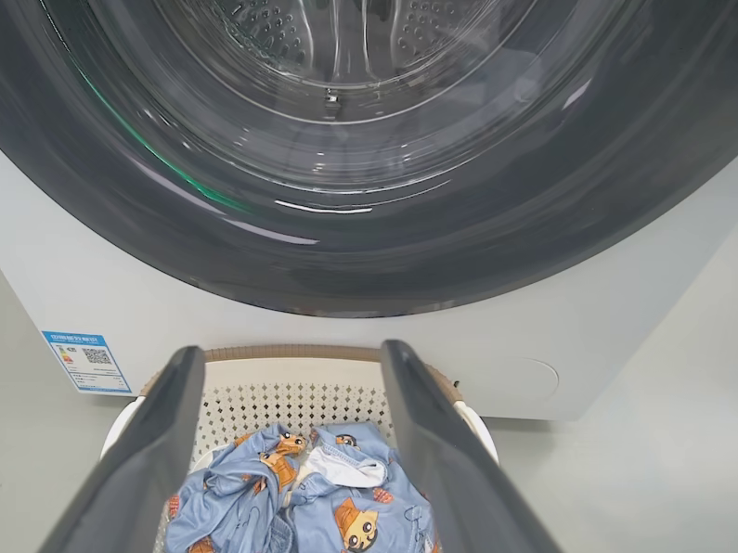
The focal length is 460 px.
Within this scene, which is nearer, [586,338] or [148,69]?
[148,69]

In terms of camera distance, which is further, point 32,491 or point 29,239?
point 32,491

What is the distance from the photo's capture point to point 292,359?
427 mm

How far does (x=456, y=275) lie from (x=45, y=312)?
14.74 inches

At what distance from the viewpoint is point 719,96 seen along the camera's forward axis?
272 mm

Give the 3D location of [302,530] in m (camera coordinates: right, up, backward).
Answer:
(-0.057, -0.222, -0.380)

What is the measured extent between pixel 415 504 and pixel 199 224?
31.0cm

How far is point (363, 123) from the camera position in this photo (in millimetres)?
336

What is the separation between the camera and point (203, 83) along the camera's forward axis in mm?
297

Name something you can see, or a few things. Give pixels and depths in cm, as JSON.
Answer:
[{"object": "blue sticker", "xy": [88, 363], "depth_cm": 43.9}, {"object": "washing machine door", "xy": [246, 227], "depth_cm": 31.7}, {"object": "clothes", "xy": [292, 515], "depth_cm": 40.2}]

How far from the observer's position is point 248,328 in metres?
0.416

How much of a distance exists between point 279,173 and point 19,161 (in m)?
0.174

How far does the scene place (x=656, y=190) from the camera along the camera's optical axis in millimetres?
304

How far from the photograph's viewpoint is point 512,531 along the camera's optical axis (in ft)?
0.227

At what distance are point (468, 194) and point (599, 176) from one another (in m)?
0.074

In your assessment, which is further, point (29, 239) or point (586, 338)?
point (586, 338)

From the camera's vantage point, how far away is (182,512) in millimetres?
377

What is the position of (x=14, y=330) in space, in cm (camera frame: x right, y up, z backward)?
(-49.5, -7.5, -55.5)
